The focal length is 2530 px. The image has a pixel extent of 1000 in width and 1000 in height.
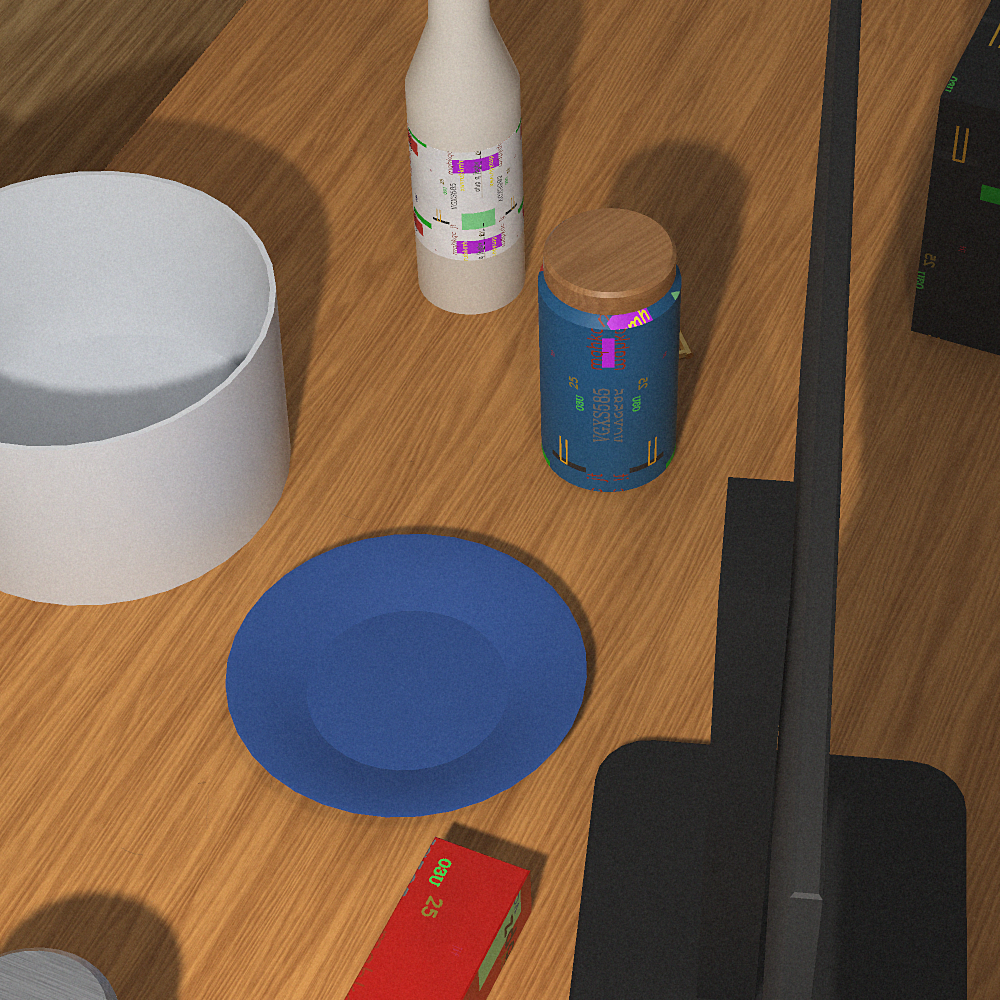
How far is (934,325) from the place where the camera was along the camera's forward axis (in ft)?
4.486

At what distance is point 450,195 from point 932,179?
0.250 meters

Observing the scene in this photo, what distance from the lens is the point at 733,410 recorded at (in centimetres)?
134.1

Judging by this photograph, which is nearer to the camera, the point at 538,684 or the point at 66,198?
the point at 538,684

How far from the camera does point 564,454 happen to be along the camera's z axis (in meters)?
1.288

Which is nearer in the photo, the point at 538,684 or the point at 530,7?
the point at 538,684

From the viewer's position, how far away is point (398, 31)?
5.154 ft

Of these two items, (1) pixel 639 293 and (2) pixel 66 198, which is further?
(2) pixel 66 198

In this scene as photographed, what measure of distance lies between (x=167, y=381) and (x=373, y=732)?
0.267m

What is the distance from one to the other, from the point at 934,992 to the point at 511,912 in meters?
0.185

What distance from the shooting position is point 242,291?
51.88 inches

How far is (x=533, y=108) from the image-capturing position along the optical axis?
151.6 cm

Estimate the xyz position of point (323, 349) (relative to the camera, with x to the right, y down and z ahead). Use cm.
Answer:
(-9.6, -8.2, 138.1)

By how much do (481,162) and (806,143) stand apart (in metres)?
0.256

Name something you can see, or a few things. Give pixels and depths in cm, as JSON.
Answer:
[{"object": "plate", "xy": [406, 675], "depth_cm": 122.1}]

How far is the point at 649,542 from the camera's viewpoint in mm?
1280

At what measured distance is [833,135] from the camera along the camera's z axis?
2.687ft

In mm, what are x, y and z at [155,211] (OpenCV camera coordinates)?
(-179, -150, 1319)
